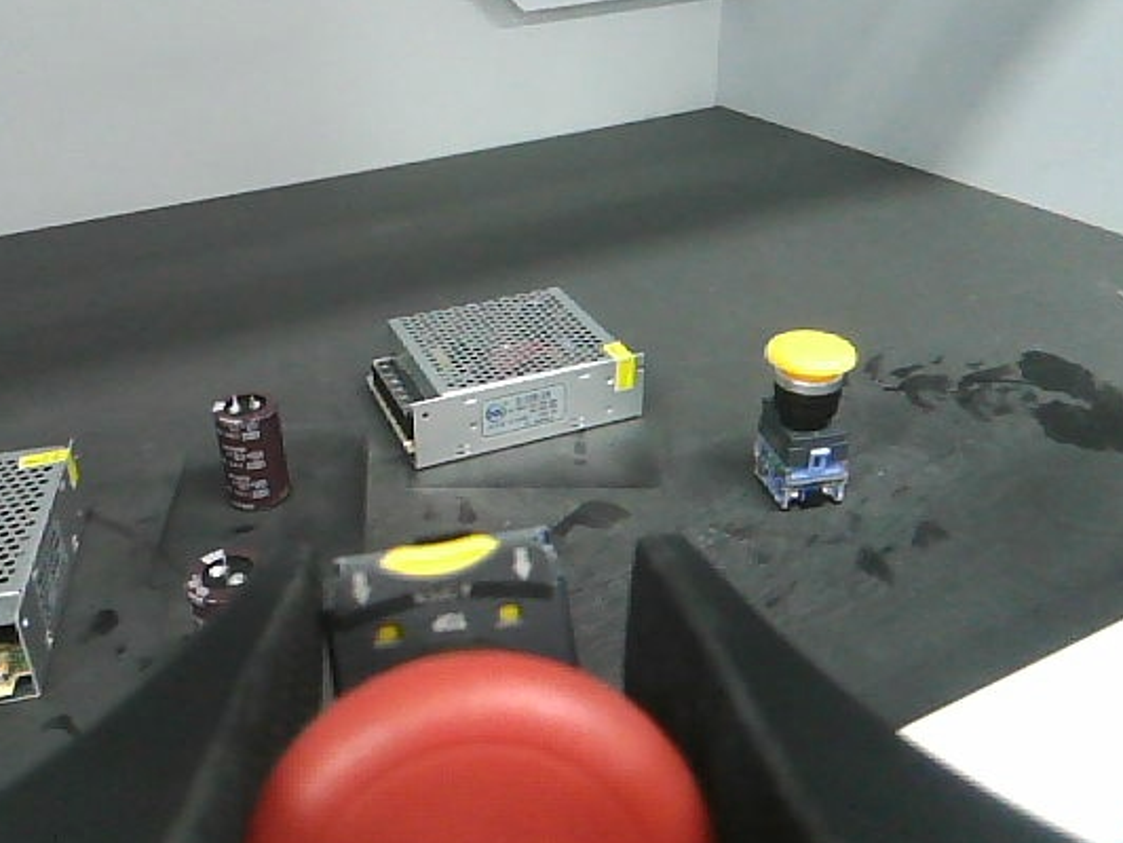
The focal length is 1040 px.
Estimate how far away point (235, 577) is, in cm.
38.8
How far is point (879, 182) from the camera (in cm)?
88.7
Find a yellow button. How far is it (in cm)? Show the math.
Position in the image: (809, 353)
Endpoints: (765, 356), (855, 356)
Span in pixels = 855 - 765 = 90 px
True span ≈ 3.9 cm
Depth = focal length * true span / span in pixels = 1040 * 3.9 / 90 = 45.1 cm
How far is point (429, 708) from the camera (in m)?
0.09
